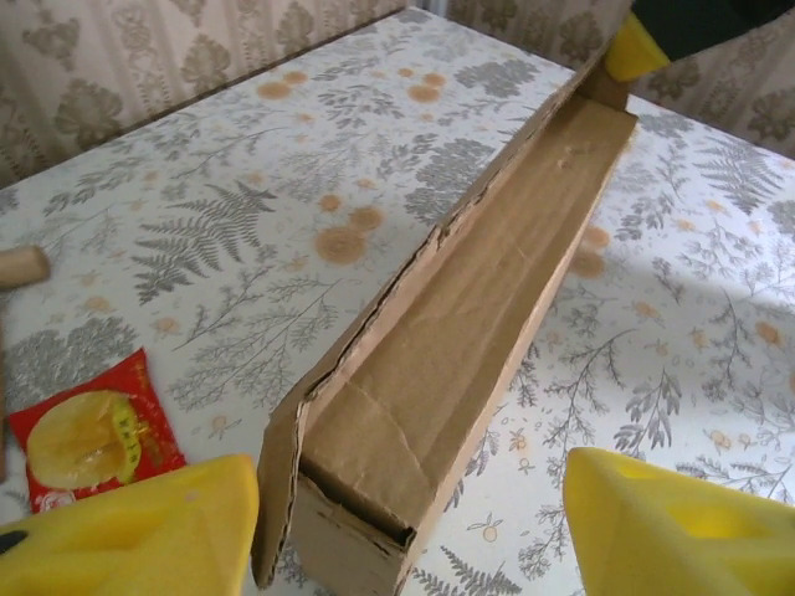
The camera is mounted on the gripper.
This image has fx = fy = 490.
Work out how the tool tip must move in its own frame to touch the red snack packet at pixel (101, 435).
In the end effector's own frame, reaching the red snack packet at pixel (101, 435) takes a move of 18.4 cm to the left, 12.8 cm down and 15.4 cm forward.
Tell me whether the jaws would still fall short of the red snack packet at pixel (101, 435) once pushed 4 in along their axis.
yes
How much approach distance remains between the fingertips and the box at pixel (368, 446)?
4.5 cm from the fingertips.
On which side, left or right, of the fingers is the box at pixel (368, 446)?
For the box at pixel (368, 446), it's left.
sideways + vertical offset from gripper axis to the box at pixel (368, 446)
The alignment correction needed for the box at pixel (368, 446) in the gripper frame is 1.2 cm to the left and 3.4 cm down.
